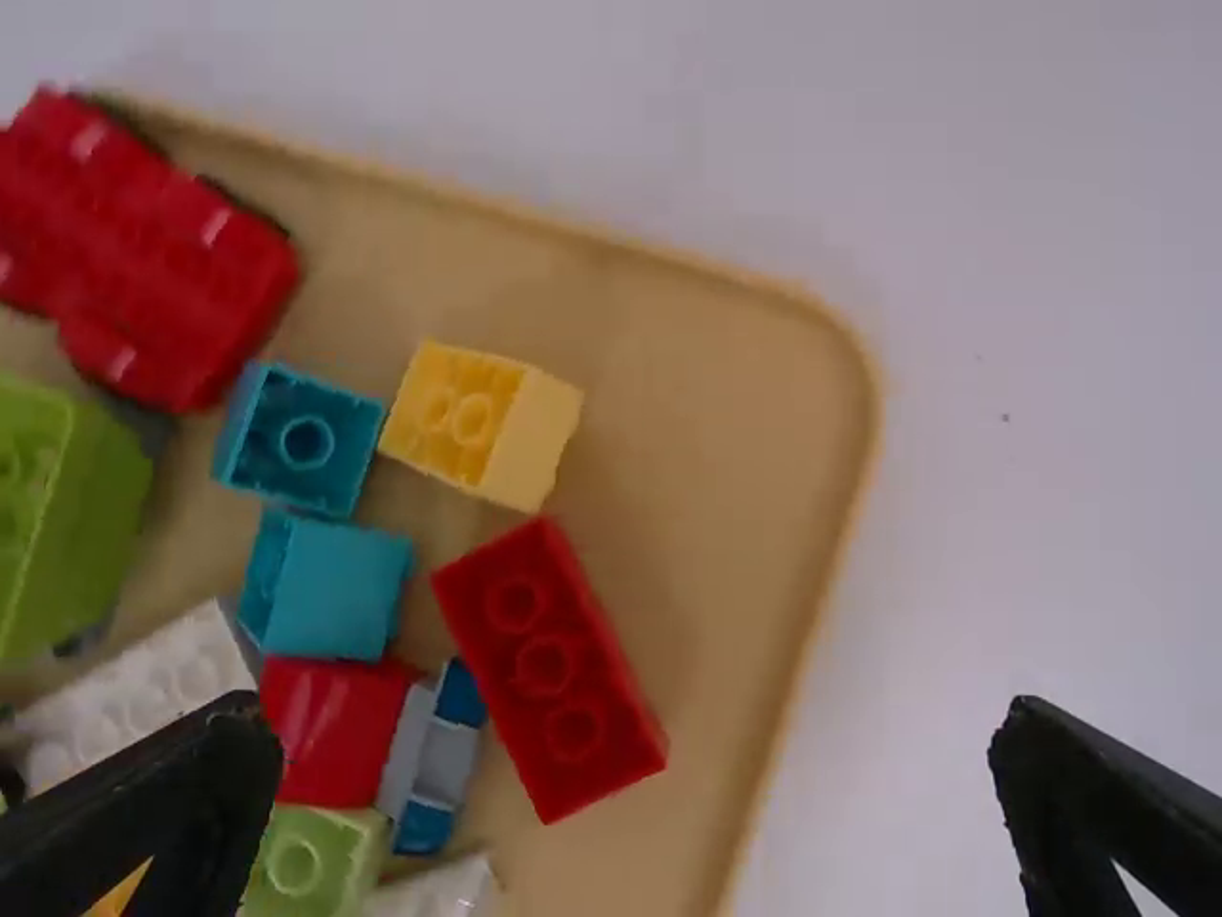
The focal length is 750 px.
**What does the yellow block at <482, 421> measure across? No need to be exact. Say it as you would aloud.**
thirty-two millimetres

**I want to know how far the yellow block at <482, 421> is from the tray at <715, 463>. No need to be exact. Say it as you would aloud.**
sixty-one millimetres

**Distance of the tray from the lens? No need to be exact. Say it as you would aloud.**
one hundred ninety-six millimetres

